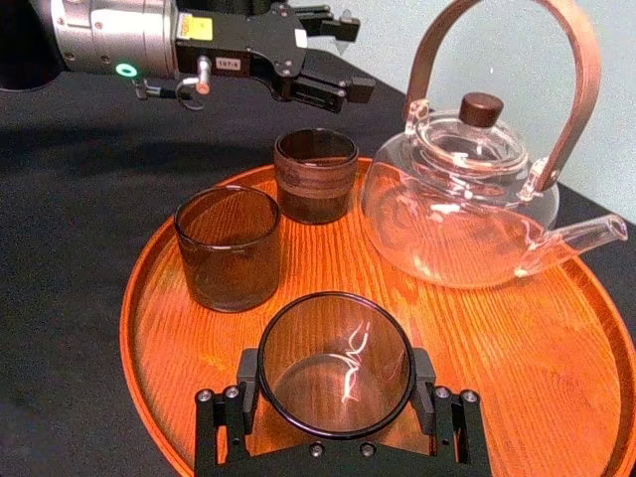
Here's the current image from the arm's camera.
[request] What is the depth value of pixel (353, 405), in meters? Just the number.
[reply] 0.190
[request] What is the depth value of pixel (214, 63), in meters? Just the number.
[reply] 0.298
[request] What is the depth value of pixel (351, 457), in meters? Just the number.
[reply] 0.122
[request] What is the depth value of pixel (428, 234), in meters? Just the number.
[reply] 0.269
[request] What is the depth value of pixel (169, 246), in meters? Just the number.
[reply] 0.305
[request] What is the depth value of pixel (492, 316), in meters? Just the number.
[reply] 0.273
